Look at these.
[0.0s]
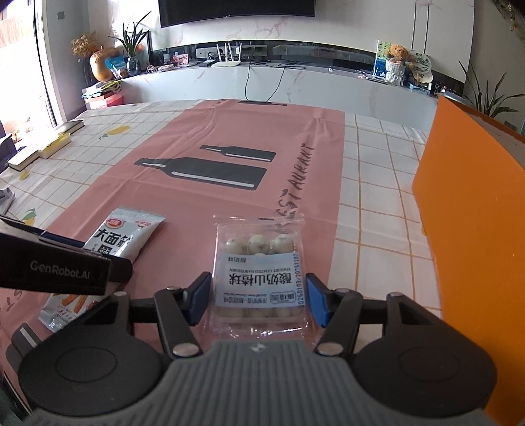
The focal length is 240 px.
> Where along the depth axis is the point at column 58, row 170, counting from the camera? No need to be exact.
About 29 centimetres.
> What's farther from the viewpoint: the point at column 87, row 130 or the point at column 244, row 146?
My answer is the point at column 87, row 130.
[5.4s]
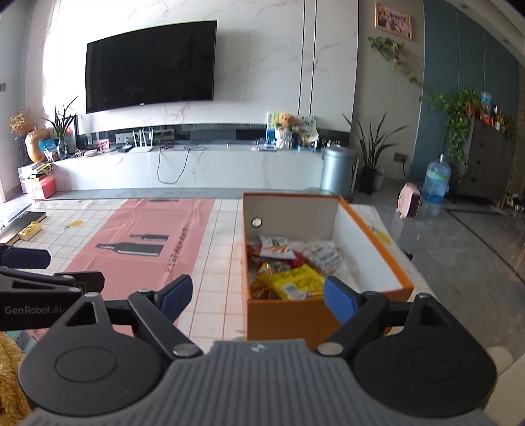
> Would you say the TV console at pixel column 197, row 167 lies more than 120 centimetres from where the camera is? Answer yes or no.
Yes.
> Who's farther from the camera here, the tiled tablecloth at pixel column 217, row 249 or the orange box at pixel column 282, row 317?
the tiled tablecloth
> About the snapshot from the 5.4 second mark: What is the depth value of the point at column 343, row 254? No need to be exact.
49 centimetres from the camera.
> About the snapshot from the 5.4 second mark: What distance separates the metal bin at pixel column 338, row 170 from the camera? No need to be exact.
It's roughly 165 centimetres from the lens.
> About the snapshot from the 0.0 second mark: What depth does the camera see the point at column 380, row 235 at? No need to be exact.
The camera is 19 centimetres from the point at column 380, row 235.
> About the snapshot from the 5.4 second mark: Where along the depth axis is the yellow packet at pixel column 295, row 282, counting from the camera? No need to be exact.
Roughly 31 centimetres.
